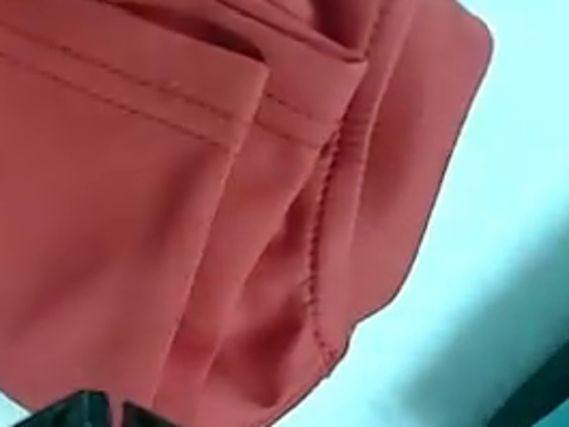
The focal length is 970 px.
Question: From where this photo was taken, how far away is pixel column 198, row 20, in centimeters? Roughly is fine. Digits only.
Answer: 17

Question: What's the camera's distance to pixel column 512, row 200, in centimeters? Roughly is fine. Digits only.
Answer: 22

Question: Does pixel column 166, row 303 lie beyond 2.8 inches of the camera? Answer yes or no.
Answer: yes

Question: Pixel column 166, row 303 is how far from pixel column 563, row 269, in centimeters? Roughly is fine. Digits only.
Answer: 9

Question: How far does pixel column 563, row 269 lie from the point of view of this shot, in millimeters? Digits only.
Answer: 222

